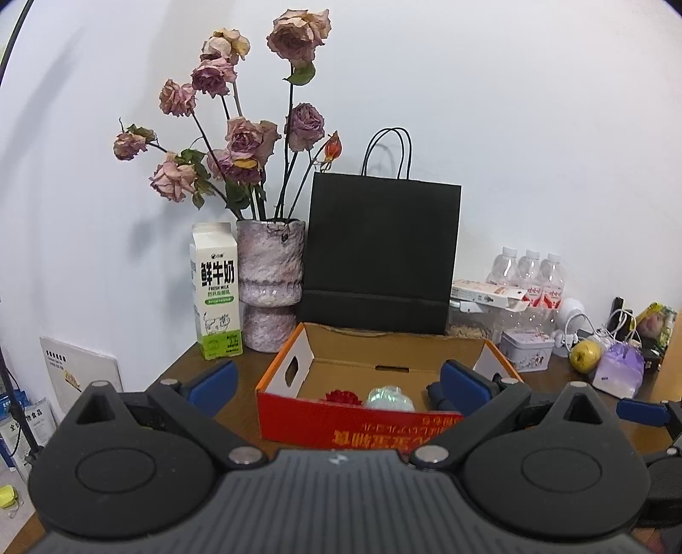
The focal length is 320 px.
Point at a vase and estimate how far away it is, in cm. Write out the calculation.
Position in the image: (268, 247)
Edges: (239, 286), (301, 286)
Size in the image = 301 - 239 = 62 px
Real size ≈ 10.9 cm
Depth = focal length * real size / size in the image = 320 * 10.9 / 62 = 56.3 cm
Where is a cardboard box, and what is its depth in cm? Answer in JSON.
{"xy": [320, 358], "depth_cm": 54.7}
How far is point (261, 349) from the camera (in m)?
0.566
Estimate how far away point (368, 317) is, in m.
0.543
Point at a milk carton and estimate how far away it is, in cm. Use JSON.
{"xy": [214, 247], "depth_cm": 48.8}
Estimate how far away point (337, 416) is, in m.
0.313
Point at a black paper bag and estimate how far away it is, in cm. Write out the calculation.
Position in the image: (382, 239)
Edges: (371, 329), (388, 178)
Size in the image = sqrt((388 - 371)^2 + (329 - 178)^2) = 152 px
Real size ≈ 25.7 cm
Depth = focal length * real size / size in the image = 320 * 25.7 / 152 = 54.1 cm
